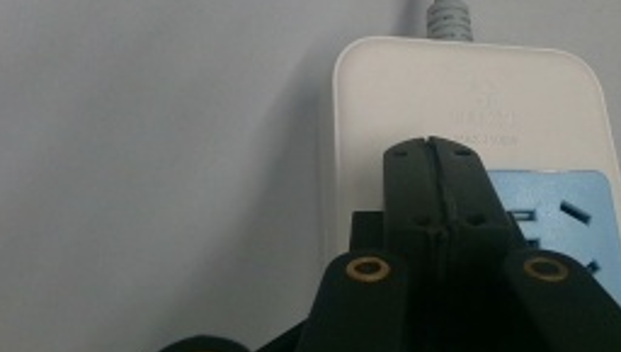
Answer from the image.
foreground pick, the spot at pixel (430,83) vs the spot at pixel (340,248) = the spot at pixel (340,248)
the spot at pixel (563,258) depth from viewpoint = 7.1 centimeters
the spot at pixel (187,343)/the spot at pixel (103,3) farther from lens = the spot at pixel (103,3)
closest between the spot at pixel (86,100) and the spot at pixel (372,171) = the spot at pixel (372,171)
the spot at pixel (372,171) ↔ the spot at pixel (563,258) distance = 4.9 centimeters
dist the spot at pixel (187,343) to the spot at pixel (340,248) = 3.6 centimeters
